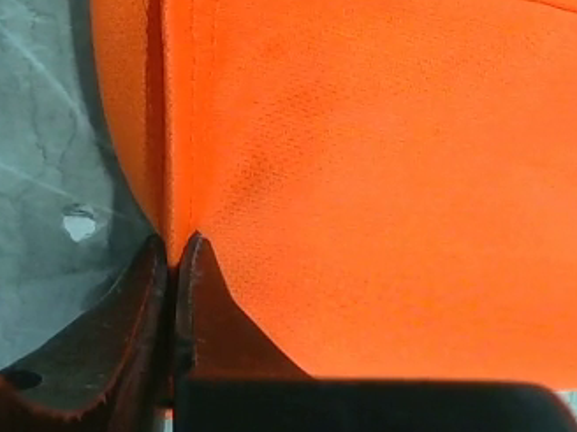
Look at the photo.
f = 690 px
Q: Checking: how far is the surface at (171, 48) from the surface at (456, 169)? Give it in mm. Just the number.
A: 75
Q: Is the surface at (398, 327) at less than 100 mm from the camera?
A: No.
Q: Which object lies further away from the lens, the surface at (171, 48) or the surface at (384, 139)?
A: surface at (384, 139)
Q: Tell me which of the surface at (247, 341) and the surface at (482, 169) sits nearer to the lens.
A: surface at (247, 341)
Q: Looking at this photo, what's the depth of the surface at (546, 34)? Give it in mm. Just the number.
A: 159
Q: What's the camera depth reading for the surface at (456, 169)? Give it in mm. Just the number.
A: 167
